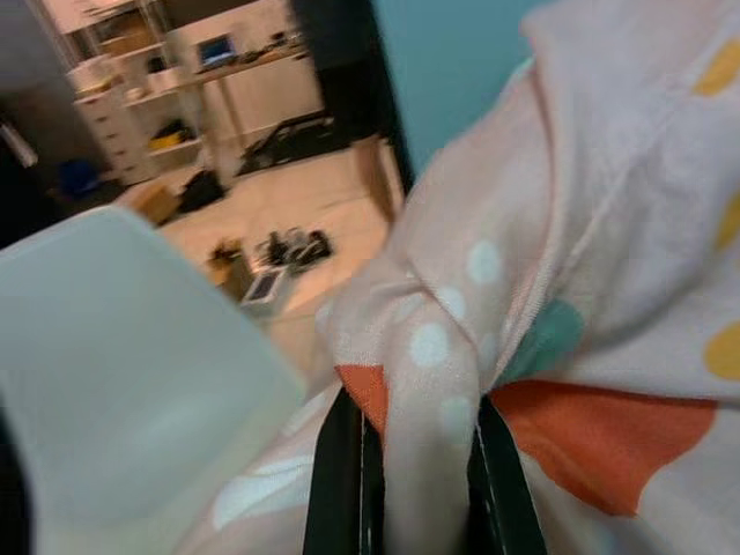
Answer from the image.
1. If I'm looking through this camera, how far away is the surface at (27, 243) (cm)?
70.0 cm.
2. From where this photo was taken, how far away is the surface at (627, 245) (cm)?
9.2 cm.
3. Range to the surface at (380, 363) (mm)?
77 mm.
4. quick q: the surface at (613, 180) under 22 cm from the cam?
Yes.
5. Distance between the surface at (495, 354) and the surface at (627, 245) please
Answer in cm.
3.8 cm.
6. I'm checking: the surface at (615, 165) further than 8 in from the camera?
No.
